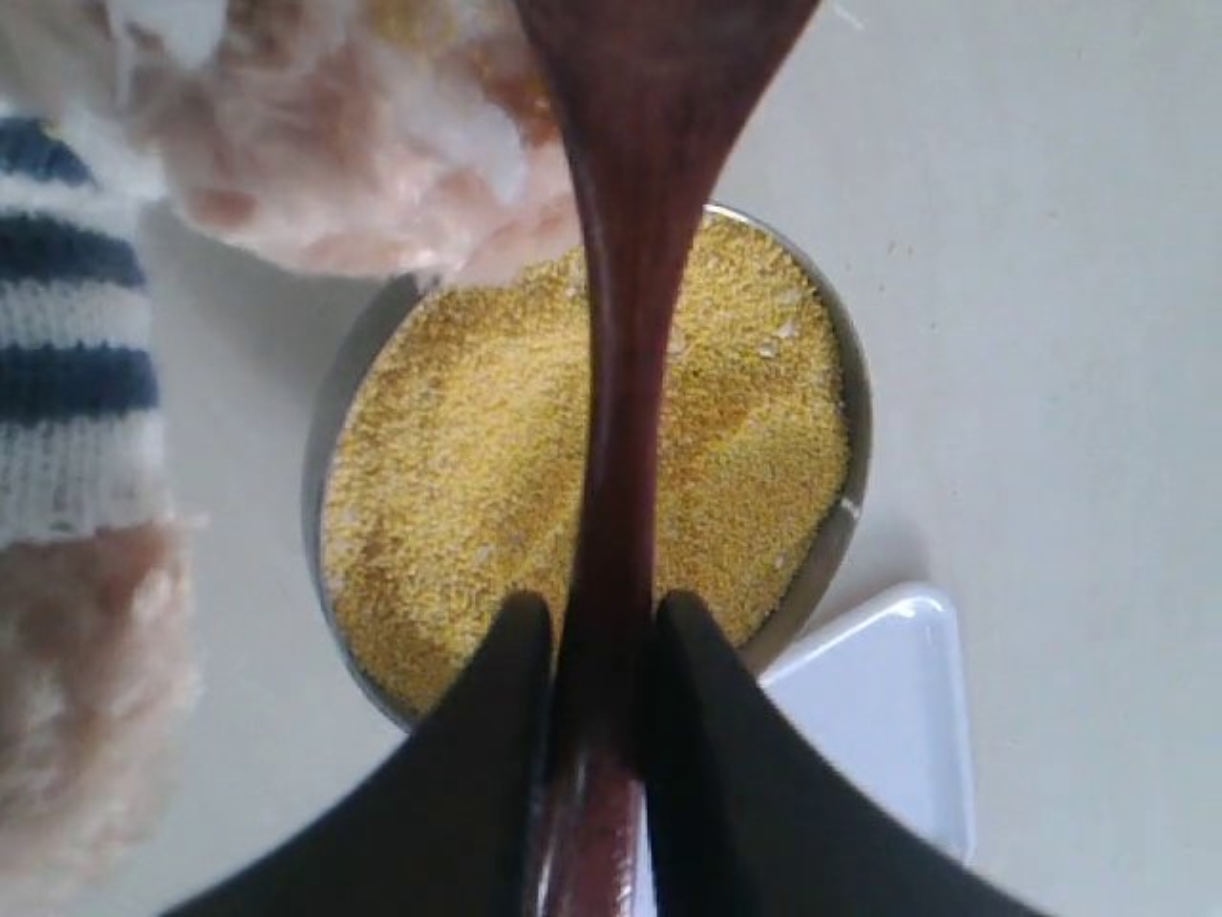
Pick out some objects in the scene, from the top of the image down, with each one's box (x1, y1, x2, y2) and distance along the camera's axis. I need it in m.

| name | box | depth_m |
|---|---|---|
| striped sock | [0, 117, 170, 550] | 0.109 |
| metal bowl | [302, 204, 873, 730] | 0.195 |
| yellow grain | [325, 218, 848, 711] | 0.216 |
| white plastic tray | [634, 583, 976, 917] | 0.405 |

